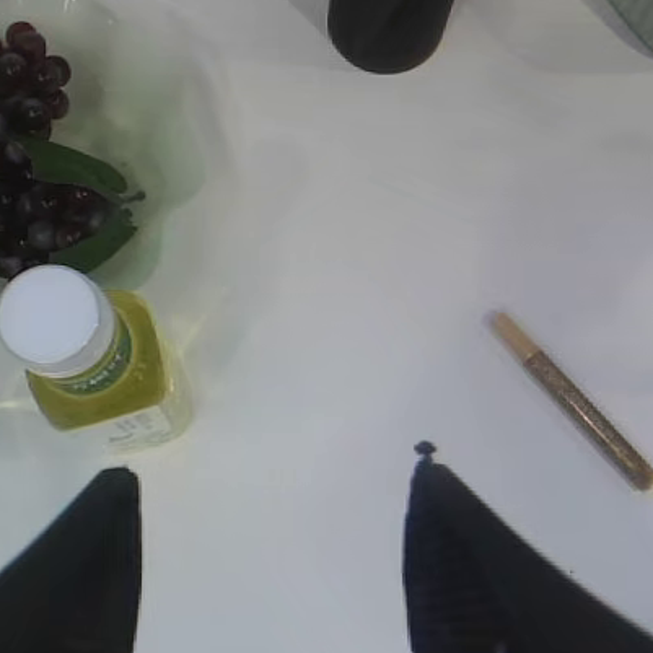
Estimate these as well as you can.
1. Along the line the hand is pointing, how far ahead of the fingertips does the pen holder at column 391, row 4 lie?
Roughly 16.2 inches.
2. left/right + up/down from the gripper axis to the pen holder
Right 2.9 inches, up 2.8 inches.
